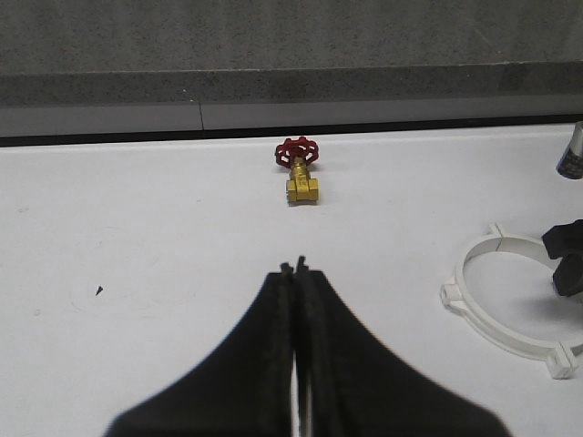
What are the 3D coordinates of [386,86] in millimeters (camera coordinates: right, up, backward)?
(115, 136, -546)

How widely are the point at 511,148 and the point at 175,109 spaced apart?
16.92 inches

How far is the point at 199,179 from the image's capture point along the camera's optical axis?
1.723ft

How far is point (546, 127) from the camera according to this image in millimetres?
613

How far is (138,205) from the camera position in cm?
49.2

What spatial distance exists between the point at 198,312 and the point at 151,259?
81mm

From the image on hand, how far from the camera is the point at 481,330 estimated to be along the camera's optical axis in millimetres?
380

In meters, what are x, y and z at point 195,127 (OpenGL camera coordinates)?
(-0.126, 0.093, -0.584)

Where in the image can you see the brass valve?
(300, 169)

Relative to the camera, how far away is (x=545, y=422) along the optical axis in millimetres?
325

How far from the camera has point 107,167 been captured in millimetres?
540

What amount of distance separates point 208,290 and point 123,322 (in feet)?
0.245

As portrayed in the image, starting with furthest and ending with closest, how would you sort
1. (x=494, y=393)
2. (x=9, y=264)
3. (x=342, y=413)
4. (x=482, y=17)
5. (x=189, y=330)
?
(x=482, y=17), (x=9, y=264), (x=189, y=330), (x=494, y=393), (x=342, y=413)

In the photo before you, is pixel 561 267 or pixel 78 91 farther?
pixel 78 91

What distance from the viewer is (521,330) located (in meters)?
0.382

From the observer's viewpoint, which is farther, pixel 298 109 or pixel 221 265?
pixel 298 109

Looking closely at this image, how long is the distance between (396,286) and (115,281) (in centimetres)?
26.0

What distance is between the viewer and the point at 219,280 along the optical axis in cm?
41.7
